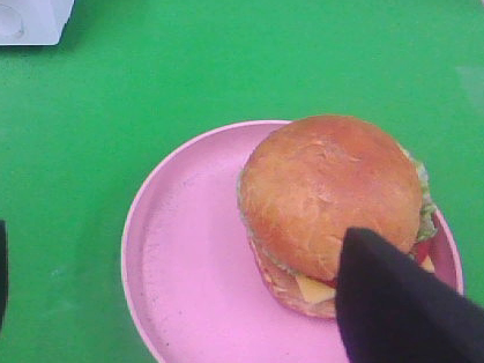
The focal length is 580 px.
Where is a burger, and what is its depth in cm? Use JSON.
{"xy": [334, 209], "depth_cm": 30.2}
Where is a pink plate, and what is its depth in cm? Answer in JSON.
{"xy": [178, 286], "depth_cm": 36.9}
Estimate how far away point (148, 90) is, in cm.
50.4
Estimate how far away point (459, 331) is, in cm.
8.5
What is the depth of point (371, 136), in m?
0.33
